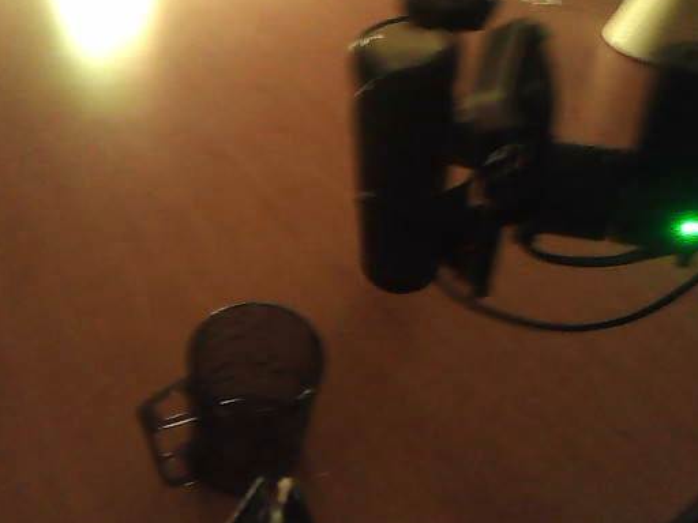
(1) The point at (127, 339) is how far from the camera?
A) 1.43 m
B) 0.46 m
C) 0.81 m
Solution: B) 0.46 m
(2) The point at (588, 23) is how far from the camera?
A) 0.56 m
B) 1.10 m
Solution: B) 1.10 m
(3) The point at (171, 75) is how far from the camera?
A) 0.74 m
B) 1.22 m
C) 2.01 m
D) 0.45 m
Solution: A) 0.74 m
